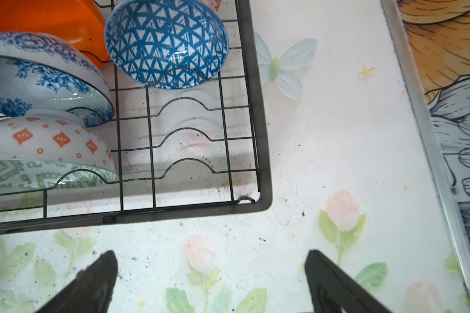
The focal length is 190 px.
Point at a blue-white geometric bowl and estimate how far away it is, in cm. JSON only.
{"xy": [166, 38], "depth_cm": 21.4}
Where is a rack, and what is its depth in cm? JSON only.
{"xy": [157, 191], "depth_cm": 24.5}
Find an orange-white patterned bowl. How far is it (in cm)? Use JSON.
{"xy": [34, 151], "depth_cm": 13.9}
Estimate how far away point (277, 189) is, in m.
0.244
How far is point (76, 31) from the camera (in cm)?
24.0
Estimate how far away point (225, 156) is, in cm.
24.8
